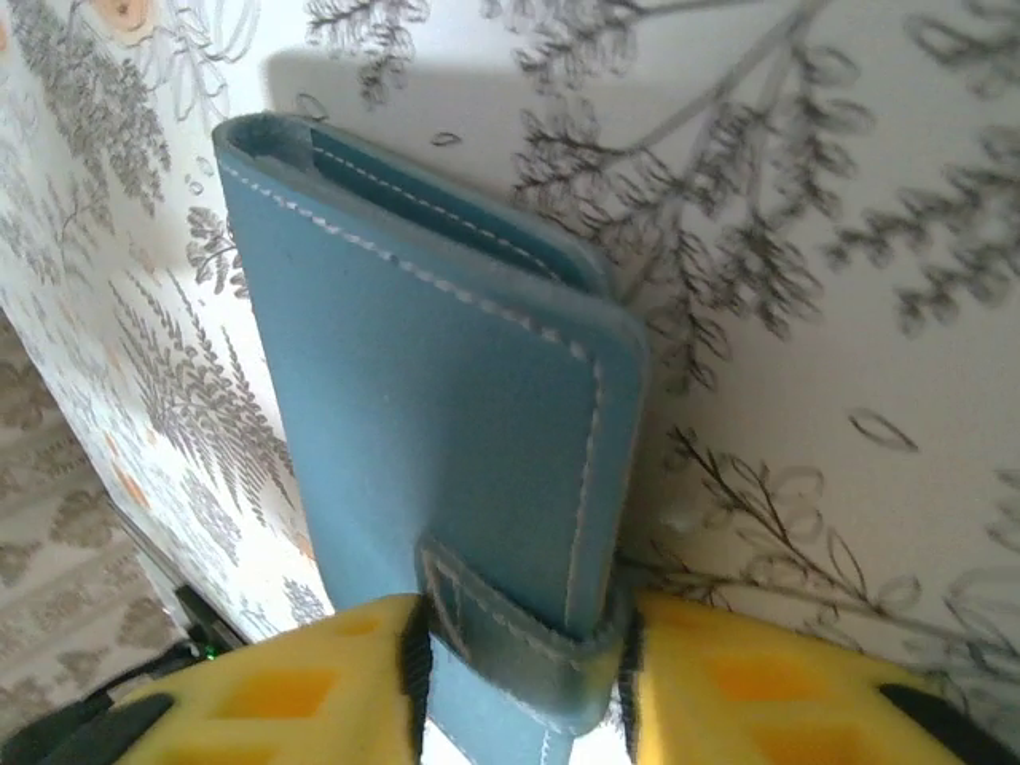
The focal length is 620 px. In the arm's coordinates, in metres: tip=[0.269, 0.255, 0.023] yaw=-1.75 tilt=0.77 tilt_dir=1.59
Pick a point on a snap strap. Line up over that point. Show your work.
Snap strap: at (558, 676)
Spot straight below the gripper: (522, 619)
Offset right in the image ≈ 0.014 m
Offset up in the image ≈ 0.010 m, ignoring height (the point only appears below the landing spot because of the viewpoint)
Image right, in the arm's axes = (cos(yaw), sin(yaw)) = (cos(-1.75), sin(-1.75)) = (-0.178, -0.984)
Image up, in the arm's axes = (-sin(yaw), cos(yaw)) = (0.984, -0.178)
Move = offset right × image right + offset up × image up = 0.014 × (-0.178, -0.984) + 0.010 × (0.984, -0.178) = (0.007, -0.016) m
New position = tip + move = (0.269, 0.255) + (0.007, -0.016) = (0.276, 0.239) m
Distance to move = √(0.007² + (-0.016)²) = 0.017 m
Lined up already (within 0.02 m)? 0.017 < 0.02, so yes
